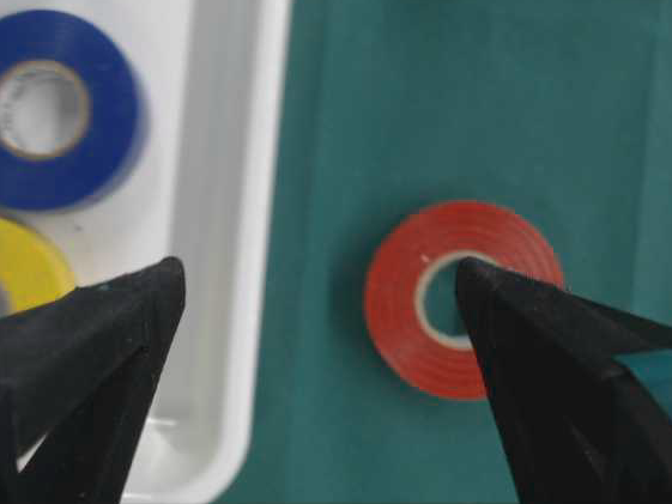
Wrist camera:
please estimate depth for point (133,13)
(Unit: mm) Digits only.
305

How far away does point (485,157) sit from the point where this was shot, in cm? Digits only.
31

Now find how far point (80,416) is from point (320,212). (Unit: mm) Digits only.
181

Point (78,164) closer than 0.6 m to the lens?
Yep.

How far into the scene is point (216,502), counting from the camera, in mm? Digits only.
300

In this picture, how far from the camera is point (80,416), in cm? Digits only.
13

